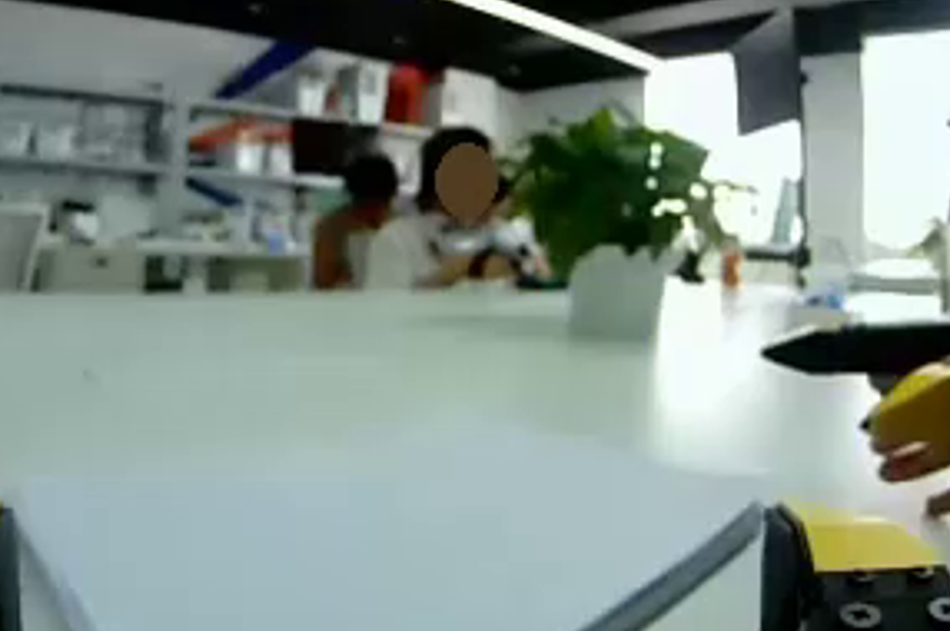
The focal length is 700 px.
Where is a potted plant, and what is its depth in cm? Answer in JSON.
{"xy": [609, 217], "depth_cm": 91.7}
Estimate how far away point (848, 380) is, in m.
0.625
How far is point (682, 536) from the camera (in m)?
0.262
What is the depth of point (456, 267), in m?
1.923
